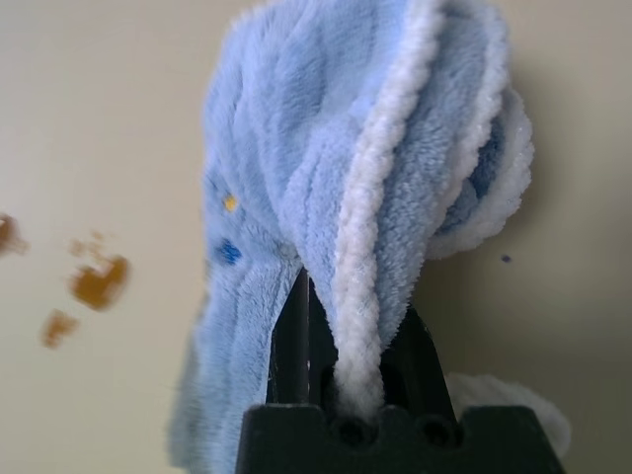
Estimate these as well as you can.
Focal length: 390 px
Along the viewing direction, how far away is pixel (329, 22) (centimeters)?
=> Pixel (329, 22) sits about 9.9 centimetres away.
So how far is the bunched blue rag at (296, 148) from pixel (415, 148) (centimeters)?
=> Estimated: 3.7 centimetres.
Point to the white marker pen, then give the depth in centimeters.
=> I don't see a white marker pen.
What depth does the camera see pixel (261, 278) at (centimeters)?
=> 13.2 centimetres from the camera.
